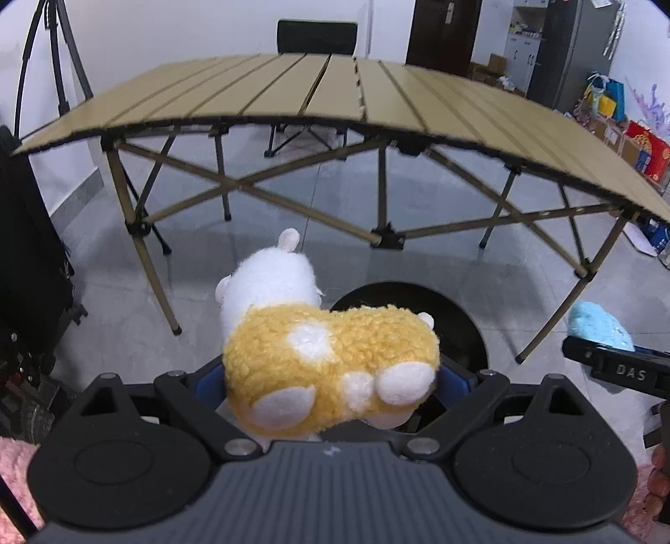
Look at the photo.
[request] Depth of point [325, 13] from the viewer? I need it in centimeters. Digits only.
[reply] 130.0
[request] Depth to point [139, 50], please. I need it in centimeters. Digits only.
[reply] 135.3
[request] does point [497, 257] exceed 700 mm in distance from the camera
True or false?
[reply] true
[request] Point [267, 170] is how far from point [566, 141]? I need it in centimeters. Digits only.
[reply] 48.2
